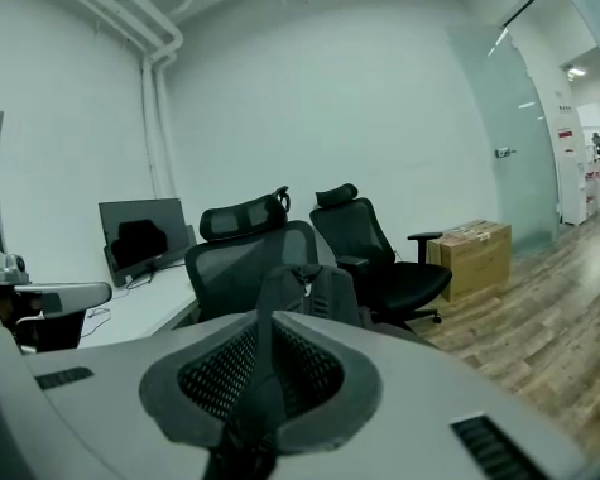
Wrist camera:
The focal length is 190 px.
Is the point at (130, 135) in front of the point at (344, 60), as seen from the camera? yes
The spot at (311, 286) is how far from the camera? Close to 0.64 metres.
distance from camera to the point at (344, 118)? 1.52 metres, roughly.
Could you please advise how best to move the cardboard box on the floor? Lift it from underneath, keeping it level.
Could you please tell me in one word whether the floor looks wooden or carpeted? Wooden
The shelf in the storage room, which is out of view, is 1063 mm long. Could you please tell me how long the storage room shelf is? The storage room shelf is 1063 mm long.
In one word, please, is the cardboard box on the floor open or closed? Closed
